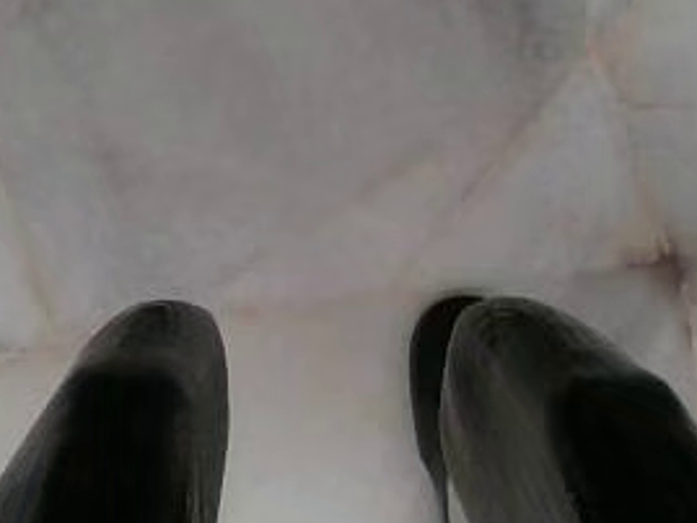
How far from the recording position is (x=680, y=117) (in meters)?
0.671

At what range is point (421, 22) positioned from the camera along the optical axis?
26.77 inches

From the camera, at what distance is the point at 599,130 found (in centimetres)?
67.1

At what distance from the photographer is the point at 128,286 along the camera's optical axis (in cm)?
67.9

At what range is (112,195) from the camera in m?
0.683

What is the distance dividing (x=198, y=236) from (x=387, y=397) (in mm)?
159

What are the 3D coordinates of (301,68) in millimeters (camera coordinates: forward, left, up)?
(682, 31, 125)

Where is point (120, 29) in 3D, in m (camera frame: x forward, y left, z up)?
(0.690, 0.152, 0.154)

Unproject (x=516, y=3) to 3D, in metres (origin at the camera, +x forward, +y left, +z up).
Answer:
(0.679, -0.106, 0.164)

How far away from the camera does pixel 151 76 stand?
27.03 inches

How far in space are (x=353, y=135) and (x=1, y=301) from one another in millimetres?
257

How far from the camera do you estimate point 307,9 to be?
684 millimetres

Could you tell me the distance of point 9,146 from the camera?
689mm

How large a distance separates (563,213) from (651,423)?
0.608 meters

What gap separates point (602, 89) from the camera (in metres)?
0.673

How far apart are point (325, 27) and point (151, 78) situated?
4.67 inches

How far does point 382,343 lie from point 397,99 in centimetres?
15.5
